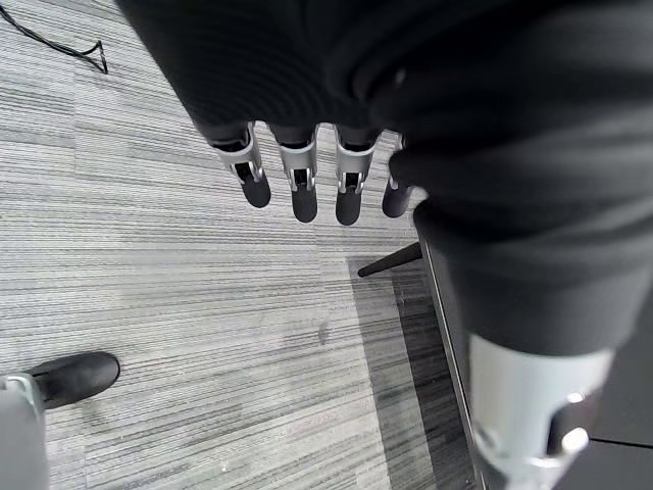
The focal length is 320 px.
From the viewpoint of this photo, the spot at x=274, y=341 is 24.1 in away.
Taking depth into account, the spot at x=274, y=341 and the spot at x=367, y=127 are 22.5 in apart.
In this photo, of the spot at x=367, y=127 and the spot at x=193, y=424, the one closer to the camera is the spot at x=367, y=127.
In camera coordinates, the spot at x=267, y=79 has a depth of 2.7 in.
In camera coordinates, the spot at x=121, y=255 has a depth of 20.4 in.
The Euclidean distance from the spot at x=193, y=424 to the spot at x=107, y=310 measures 8.8 in.
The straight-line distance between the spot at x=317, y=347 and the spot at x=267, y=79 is 24.7 in.
